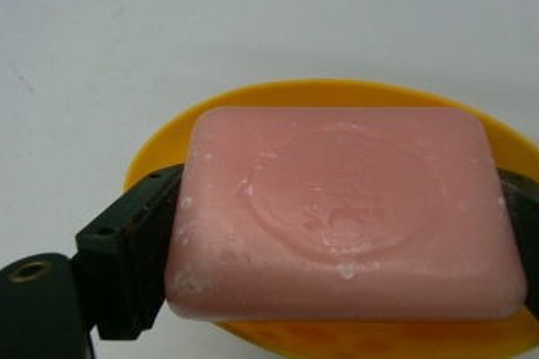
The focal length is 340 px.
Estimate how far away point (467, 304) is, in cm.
6.5
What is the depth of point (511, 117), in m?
0.15
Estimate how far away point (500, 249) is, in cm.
6.9
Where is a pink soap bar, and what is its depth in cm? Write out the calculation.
Pixel: (342, 224)
Endpoints: (176, 214), (506, 212)
Span in pixels = sqrt((506 - 176)^2 + (214 - 212)^2) = 330 px
True span: about 7.1 cm
Depth = focal length * true span / span in pixels = 340 * 7.1 / 330 = 7.3 cm
